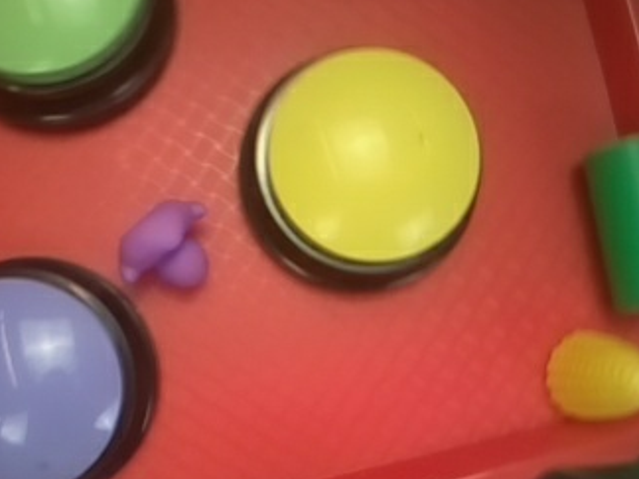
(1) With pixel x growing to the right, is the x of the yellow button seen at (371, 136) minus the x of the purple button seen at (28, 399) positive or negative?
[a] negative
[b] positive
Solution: [b]
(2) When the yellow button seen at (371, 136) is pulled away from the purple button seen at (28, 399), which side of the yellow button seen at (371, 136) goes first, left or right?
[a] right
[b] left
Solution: [a]
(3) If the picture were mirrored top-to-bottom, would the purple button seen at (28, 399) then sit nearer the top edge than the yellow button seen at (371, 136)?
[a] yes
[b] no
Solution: [a]
